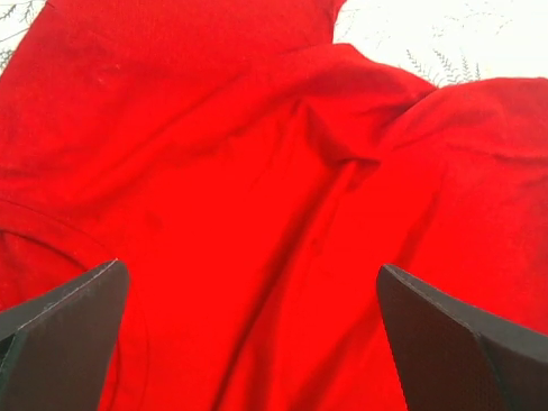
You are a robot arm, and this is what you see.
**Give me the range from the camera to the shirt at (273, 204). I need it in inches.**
12.6 in

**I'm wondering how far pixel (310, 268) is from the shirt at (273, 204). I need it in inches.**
2.2 in

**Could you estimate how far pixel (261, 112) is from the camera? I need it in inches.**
12.5 in

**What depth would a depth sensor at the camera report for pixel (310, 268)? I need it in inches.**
13.0 in

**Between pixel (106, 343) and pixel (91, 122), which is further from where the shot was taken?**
pixel (91, 122)

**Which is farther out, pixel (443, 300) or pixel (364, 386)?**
pixel (364, 386)

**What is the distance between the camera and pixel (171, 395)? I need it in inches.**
10.6 in

